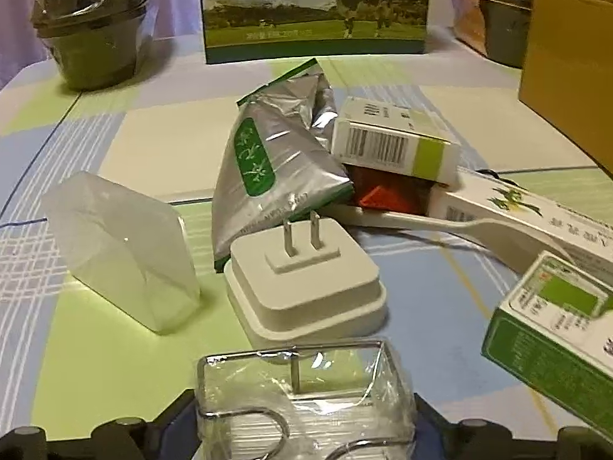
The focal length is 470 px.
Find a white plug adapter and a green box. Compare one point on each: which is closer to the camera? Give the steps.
White plug adapter: at (299, 280), depth ≈ 19.9 cm
Green box: at (564, 331), depth ≈ 17.0 cm
Comparison: 17.0 < 19.9
Closer to the camera: green box
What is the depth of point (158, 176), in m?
0.319
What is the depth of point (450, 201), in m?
0.258
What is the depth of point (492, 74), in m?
0.499
